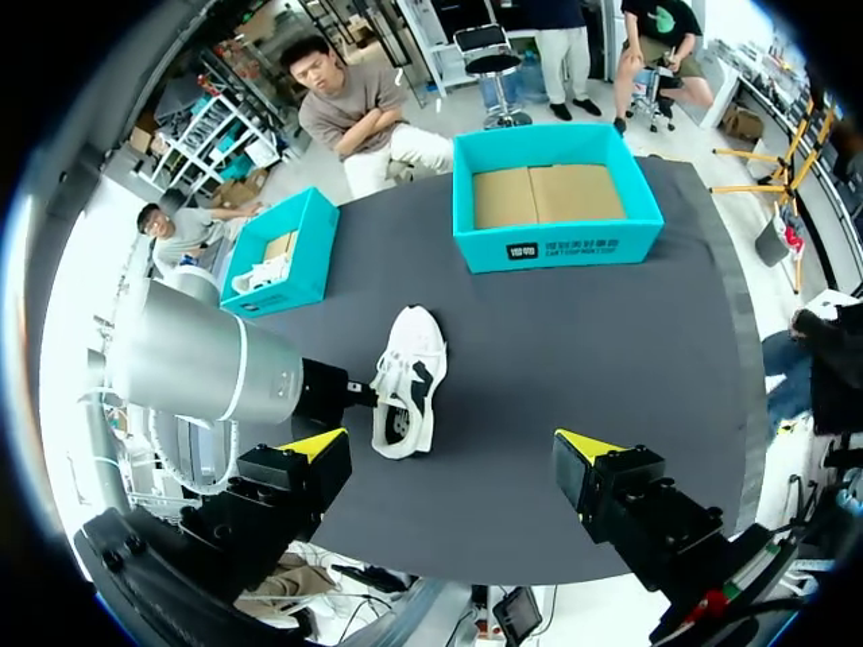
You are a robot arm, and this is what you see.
To set a cup at the far right of the pair in the image, next to which object should it go, the sneaker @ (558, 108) or the shoe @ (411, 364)? the sneaker
Suppose the sneaker leans over sideways onto the shoe. Which side of the sneaker should be propped, right or left, camera's view? left
